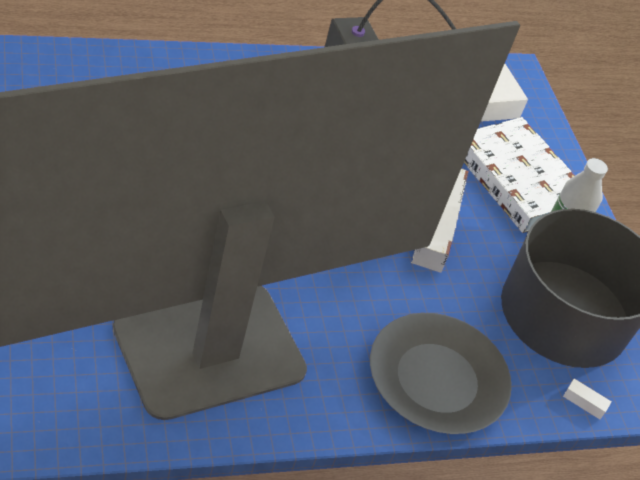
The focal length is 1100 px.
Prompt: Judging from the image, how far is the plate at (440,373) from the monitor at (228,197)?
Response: about 0.44 meters

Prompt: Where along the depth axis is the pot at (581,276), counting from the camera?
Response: about 1.65 meters

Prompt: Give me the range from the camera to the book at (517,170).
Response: about 1.74 meters

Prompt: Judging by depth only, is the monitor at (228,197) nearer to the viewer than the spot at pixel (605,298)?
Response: yes

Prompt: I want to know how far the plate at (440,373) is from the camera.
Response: about 1.48 meters

